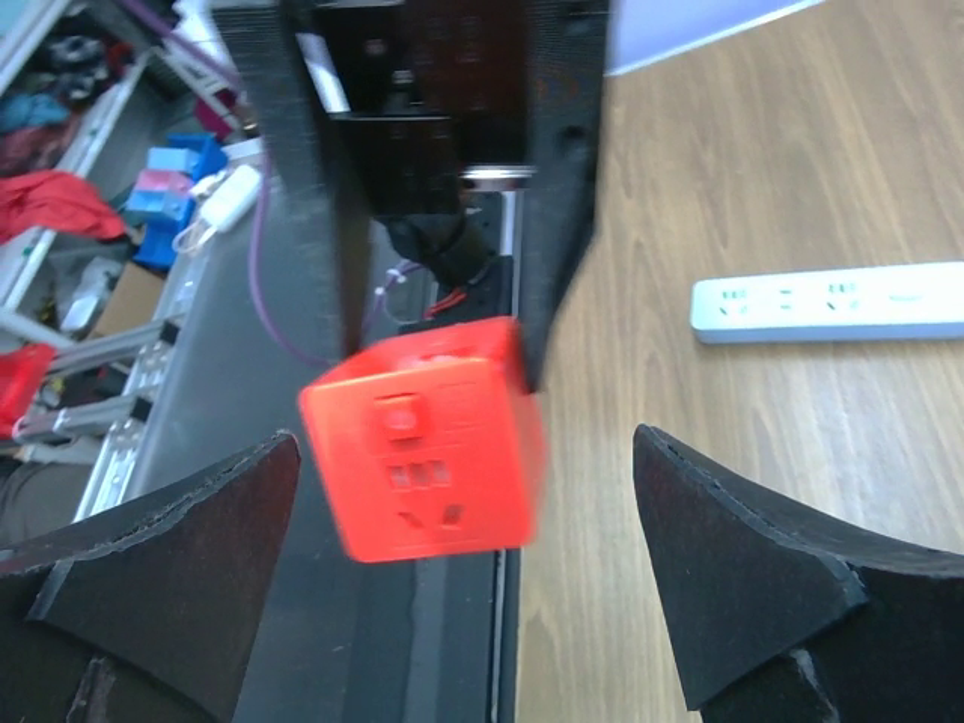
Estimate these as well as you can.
- To find the white power strip in the image after spotting the red cube socket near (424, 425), should I look left or right?
(1) left (2) right
- 2
- If a scanner read this picture from top to bottom, which of the red cube socket or the white power strip would get scanned first?
(1) the white power strip (2) the red cube socket
- 1
- Once the image is turned upside down by a half-turn rotation, is the red cube socket on the left or right of the white power strip?
(1) right (2) left
- 1
- To make the red cube socket as far from the camera as the white power strip, which way would the red cube socket need to move, away from the camera or toward the camera?
(1) toward the camera (2) away from the camera
- 2
- Cropping slivers off the image's upper edge, which object is lost sooner, the red cube socket or the white power strip?
(1) the red cube socket (2) the white power strip
- 2
